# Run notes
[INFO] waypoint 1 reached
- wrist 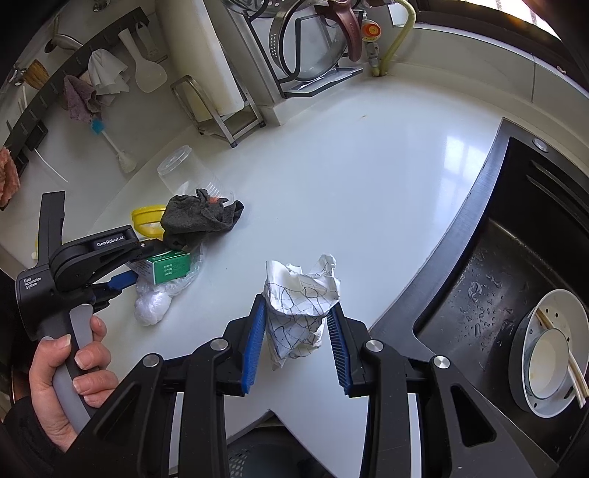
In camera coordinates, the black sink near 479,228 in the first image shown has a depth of 16.6 centimeters.
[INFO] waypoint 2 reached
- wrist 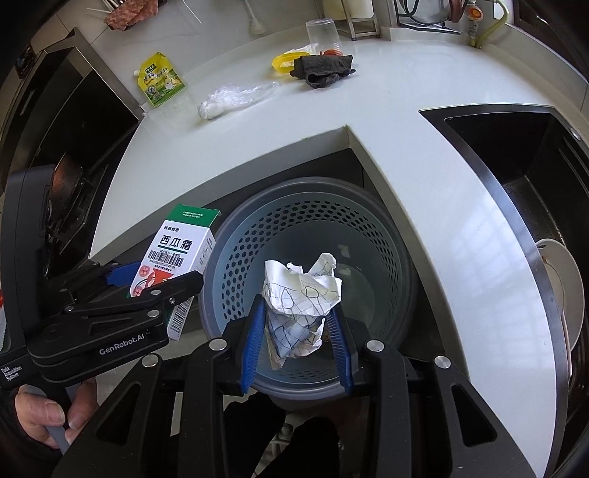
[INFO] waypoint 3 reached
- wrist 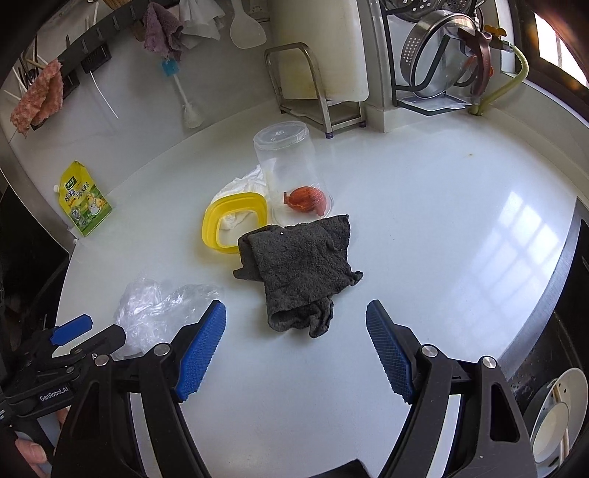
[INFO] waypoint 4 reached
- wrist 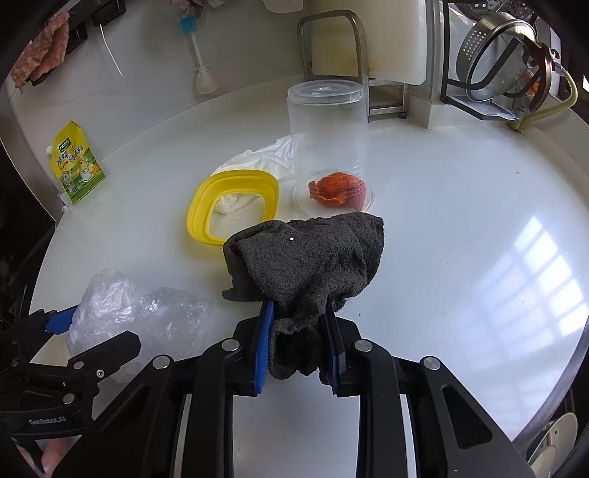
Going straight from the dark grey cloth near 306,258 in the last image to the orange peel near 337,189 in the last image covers 7.0 centimeters.
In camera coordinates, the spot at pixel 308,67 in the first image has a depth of 29.9 centimeters.
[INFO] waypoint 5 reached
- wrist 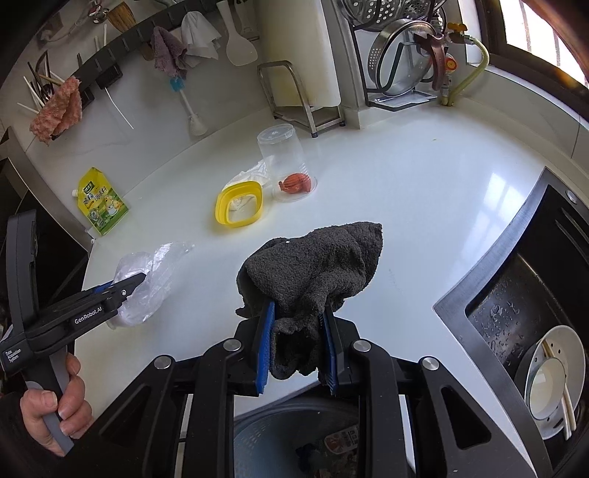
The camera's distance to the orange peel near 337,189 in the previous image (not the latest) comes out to 16.2 centimeters.
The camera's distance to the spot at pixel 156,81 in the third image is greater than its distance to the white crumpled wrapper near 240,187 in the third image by 4.0 centimeters.
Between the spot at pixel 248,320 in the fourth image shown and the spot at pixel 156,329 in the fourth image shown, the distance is 9.6 centimeters.
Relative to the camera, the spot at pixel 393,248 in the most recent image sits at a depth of 22.3 centimeters.
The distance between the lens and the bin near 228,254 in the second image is 31.6 centimeters.
